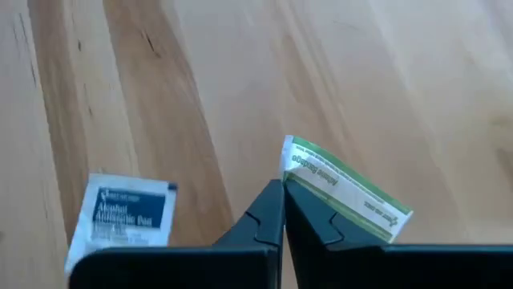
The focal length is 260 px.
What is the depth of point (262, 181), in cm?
15.3
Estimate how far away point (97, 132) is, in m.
0.151
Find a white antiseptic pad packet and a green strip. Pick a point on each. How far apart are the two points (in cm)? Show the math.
White antiseptic pad packet: at (125, 217), depth ≈ 14.3 cm
Green strip: at (362, 183), depth ≈ 12.3 cm
Gap across the image ≈ 12.5 cm
Depth gap = 14.3 - 12.3 = 2.0 cm
Distance = √(gap across the image² + depth gap²) = √(12.5² + 2.0²) = 12.7 cm
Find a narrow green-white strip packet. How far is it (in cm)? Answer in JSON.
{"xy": [310, 167], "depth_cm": 11.1}
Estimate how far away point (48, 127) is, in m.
0.149
